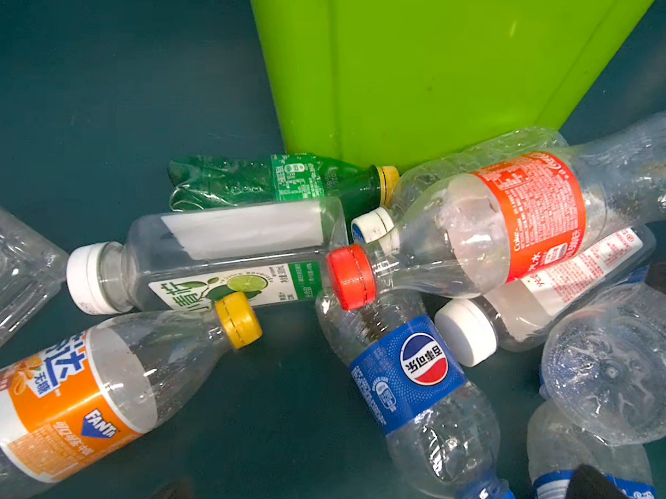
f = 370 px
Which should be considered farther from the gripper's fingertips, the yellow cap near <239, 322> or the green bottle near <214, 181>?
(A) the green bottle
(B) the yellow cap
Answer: A
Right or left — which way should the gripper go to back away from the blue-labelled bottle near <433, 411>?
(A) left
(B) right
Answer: A
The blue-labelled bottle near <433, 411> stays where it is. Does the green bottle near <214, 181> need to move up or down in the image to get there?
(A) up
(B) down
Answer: B
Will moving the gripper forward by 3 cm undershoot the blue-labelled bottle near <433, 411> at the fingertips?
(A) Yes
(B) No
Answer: A
